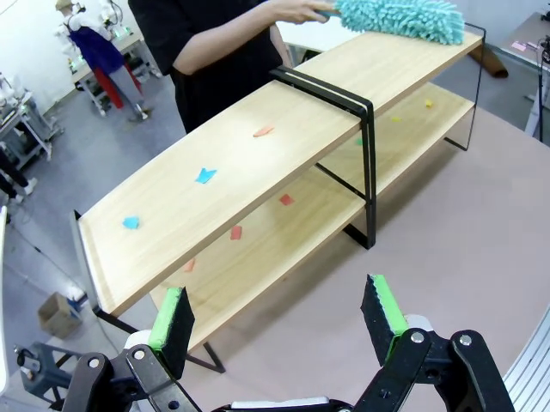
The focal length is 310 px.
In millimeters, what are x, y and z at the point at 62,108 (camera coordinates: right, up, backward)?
(-3974, 1909, -4620)

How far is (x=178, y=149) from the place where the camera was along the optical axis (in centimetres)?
44.3

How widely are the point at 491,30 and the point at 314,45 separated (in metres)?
2.328

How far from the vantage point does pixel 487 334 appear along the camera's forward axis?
46.4 cm

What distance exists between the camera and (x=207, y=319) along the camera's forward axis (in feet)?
1.524

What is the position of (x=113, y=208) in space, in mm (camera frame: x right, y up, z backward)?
(-235, 4, -408)

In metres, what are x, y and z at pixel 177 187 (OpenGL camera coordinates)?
(-0.129, 0.031, -0.394)

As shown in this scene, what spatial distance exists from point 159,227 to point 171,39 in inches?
19.22

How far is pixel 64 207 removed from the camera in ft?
8.457

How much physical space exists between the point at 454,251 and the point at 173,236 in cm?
55.6

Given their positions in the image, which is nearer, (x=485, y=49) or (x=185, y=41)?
(x=185, y=41)

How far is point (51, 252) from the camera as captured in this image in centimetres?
223.7

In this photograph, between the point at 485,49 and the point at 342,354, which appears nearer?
the point at 342,354

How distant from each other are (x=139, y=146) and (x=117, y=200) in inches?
106.15

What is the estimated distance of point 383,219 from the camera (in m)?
0.678

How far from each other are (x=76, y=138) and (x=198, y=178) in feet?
13.514

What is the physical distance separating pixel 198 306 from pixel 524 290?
25.33 inches

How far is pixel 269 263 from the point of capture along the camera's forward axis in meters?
0.500

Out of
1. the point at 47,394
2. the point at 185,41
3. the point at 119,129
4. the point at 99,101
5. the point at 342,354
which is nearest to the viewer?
the point at 342,354

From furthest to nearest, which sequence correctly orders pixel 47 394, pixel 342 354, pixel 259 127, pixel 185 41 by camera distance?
pixel 47 394
pixel 185 41
pixel 342 354
pixel 259 127

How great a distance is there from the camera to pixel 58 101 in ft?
14.687

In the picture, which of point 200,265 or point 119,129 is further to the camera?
point 119,129

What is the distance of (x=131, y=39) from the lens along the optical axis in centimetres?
290.2
